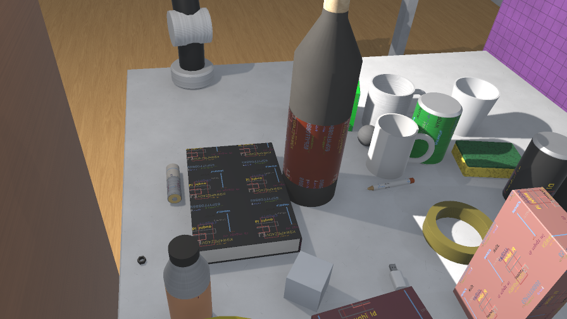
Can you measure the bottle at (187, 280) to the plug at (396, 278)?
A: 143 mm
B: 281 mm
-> B: 281 mm
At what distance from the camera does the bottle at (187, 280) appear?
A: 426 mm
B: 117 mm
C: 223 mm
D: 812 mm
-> A: 426 mm
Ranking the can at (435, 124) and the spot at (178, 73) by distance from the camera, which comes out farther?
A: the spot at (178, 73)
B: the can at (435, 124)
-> A: the spot at (178, 73)
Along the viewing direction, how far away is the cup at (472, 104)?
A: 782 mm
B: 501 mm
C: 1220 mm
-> A: 782 mm
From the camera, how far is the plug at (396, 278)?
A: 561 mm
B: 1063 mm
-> A: 561 mm
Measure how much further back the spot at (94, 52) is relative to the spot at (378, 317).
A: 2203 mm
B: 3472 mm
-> A: 2203 mm
